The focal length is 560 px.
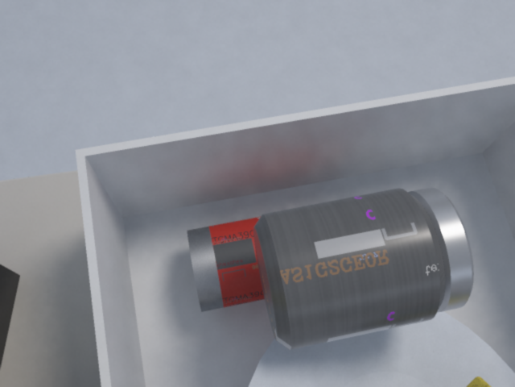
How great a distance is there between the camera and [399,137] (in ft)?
1.258

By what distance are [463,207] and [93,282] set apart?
0.950 ft

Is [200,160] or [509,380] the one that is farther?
[509,380]

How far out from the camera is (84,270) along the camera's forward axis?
1.344ft

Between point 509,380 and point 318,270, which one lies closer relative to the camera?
point 318,270

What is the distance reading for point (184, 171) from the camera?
36.1 centimetres

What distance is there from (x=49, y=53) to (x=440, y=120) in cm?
139.9

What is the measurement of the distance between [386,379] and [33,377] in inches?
9.36

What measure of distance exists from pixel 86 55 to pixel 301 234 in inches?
55.71

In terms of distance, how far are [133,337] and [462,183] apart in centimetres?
27.6

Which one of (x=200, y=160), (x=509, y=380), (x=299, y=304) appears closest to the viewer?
(x=299, y=304)

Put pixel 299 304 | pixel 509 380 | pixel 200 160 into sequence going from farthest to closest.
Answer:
pixel 509 380 → pixel 200 160 → pixel 299 304

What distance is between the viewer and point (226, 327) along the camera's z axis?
0.397m

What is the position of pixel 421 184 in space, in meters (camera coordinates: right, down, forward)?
(0.130, -0.007, 0.441)

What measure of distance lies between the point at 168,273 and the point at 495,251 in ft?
0.812

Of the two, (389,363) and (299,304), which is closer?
(299,304)

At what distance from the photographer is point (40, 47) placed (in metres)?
1.542

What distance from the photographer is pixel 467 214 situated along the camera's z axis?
17.11 inches

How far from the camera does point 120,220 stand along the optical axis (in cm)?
40.4

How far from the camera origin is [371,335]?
1.159 ft

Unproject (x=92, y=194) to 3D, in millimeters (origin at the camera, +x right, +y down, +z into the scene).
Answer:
(-93, 1, 312)

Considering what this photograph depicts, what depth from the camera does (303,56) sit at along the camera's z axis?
156.9cm

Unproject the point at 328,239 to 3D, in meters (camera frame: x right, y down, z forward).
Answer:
(0.035, 0.023, 0.274)
